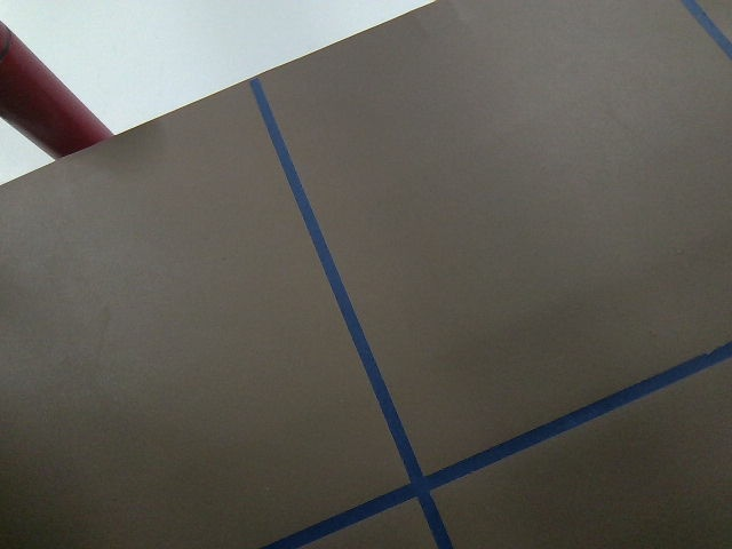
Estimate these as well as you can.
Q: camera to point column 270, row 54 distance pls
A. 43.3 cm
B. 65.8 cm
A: B. 65.8 cm
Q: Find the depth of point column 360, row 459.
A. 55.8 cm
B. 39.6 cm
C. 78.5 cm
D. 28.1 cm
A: B. 39.6 cm
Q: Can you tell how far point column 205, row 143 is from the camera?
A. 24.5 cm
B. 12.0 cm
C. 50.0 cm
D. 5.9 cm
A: C. 50.0 cm
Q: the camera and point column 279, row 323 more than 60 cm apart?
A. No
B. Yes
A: A. No
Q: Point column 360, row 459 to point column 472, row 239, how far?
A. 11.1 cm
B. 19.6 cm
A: B. 19.6 cm
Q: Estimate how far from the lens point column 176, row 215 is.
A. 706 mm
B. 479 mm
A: B. 479 mm
